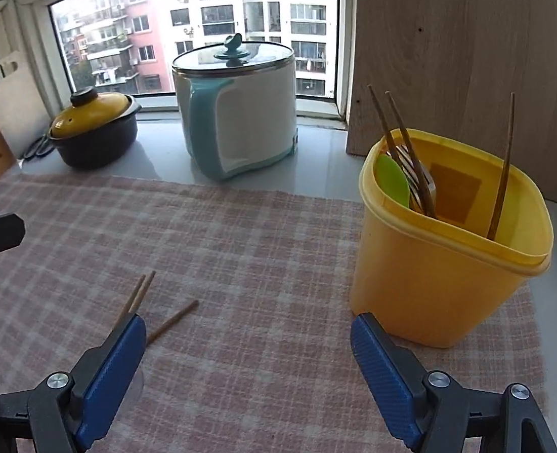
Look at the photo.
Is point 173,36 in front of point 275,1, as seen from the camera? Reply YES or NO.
NO.

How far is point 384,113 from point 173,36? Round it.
0.43 m.

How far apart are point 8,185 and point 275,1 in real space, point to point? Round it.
0.61 m.

